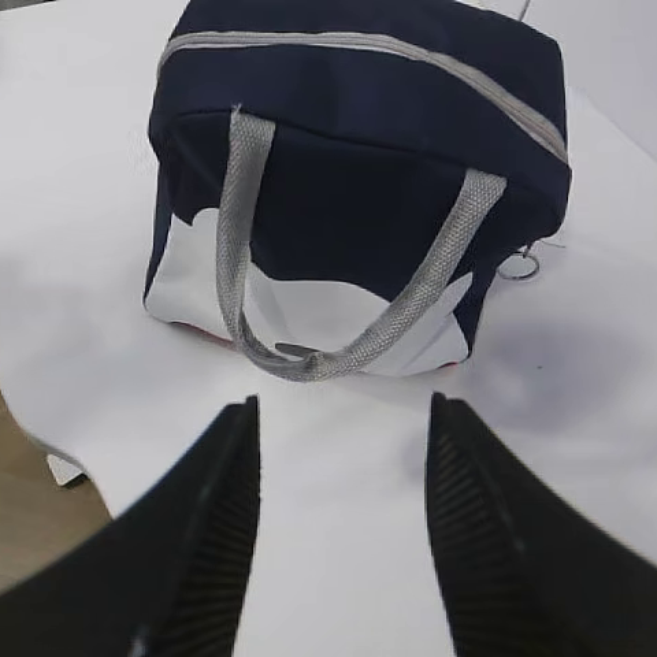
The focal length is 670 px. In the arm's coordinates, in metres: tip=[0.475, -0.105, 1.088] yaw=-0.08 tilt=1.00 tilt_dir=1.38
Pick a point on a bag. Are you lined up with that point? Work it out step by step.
Bag: pixel (346, 322)
Spot straight below the gripper: (240, 638)
Offset right in the image ≈ 0.046 m
Offset up in the image ≈ 0.157 m
Image right, in the arm's axes = (cos(yaw), sin(yaw)) = (cos(-0.08), sin(-0.08)) = (0.997, -0.080)
Image up, in the arm's axes = (-sin(yaw), cos(yaw)) = (0.080, 0.997)
Move = offset right * image right + offset up * image up = 0.046 * (0.997, -0.080) + 0.157 * (0.080, 0.997) = (0.058, 0.153) m
Goal = tip + move = (0.475, -0.105) + (0.058, 0.153) = (0.533, 0.048) m
Distance to move = sqrt(0.058^2 + 0.153^2) = 0.164 m
Lined up (within 0.02 m)? 0.164 >= 0.02, so no
